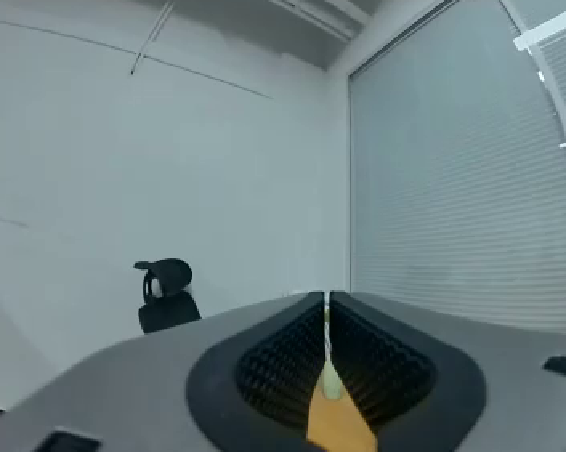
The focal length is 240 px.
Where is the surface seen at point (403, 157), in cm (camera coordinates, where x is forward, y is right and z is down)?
(103.9, 57.8, -31.8)

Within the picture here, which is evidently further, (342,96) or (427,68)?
(342,96)

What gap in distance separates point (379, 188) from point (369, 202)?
0.330 feet

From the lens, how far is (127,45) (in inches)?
44.23

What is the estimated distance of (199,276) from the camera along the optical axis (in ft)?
4.16

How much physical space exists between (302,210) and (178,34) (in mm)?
1433

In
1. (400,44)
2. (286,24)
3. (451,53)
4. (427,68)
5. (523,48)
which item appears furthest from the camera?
(286,24)

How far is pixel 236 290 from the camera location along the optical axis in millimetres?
1332

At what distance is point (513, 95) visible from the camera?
0.55 metres

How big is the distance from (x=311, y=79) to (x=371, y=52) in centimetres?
55.3

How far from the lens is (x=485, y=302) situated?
67.1 centimetres

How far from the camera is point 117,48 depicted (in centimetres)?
110.0

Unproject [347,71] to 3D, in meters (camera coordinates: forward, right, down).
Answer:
(1.466, 0.439, -1.109)

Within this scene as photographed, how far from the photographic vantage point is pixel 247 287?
1.36 meters

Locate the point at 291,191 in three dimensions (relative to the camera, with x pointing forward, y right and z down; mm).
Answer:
(1494, 47, -212)

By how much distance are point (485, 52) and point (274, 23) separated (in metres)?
1.66

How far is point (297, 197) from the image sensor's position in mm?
1510

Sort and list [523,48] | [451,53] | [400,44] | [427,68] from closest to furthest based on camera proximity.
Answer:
[523,48]
[451,53]
[427,68]
[400,44]

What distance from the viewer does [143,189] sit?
1175mm

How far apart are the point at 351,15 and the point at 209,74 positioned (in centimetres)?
107.9

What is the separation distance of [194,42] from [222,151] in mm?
805

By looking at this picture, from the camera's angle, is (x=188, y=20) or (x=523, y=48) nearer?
(x=523, y=48)

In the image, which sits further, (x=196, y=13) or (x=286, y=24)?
(x=286, y=24)
